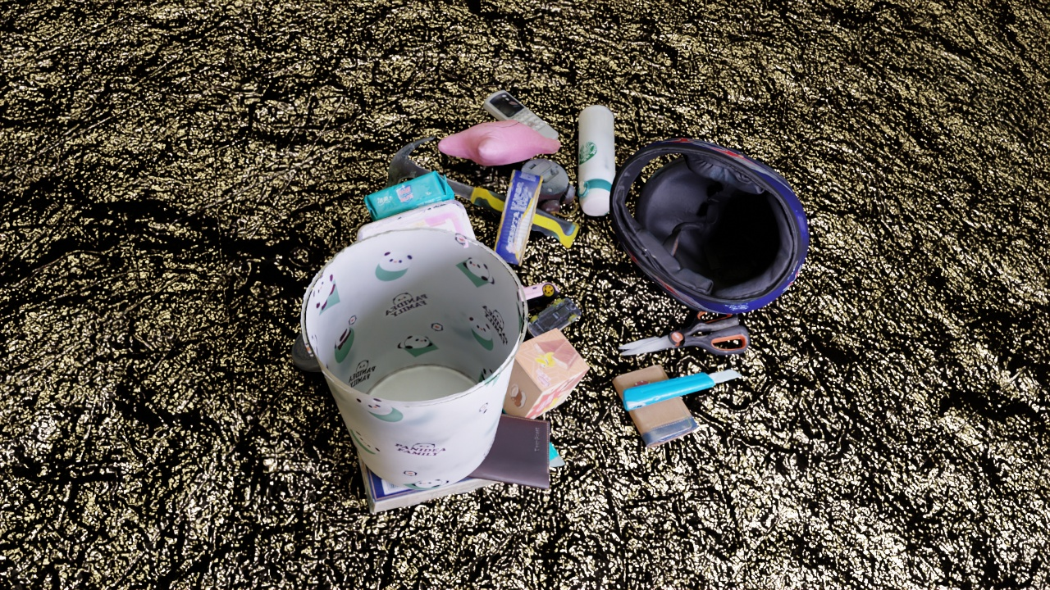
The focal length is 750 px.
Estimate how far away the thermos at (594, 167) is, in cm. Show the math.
Edge pixels: (596, 104), (596, 216)
Real span across the line of sight ≈ 20.0 cm
Apparent span = 216 − 104 = 112 px
Distance from the camera = focal length × real span / apparent span = 750 × 20.0 / 112 = 133.9 cm
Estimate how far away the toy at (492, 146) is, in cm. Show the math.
Edge pixels: (444, 153), (557, 140)
Real span across the line of sight ≈ 19.6 cm
Apparent span = √((557 − 444)² + (153 − 140)²) = 114 px
Distance from the camera = focal length × real span / apparent span = 750 × 19.6 / 114 = 128.9 cm
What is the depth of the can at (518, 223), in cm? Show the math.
Edge pixels: (528, 172), (506, 261)
Real span across the line of sight ≈ 14.5 cm
Apparent span = √((528 − 506)² + (261 − 172)²) = 92 px
Distance from the camera = focal length × real span / apparent span = 750 × 14.5 / 92 = 118.2 cm
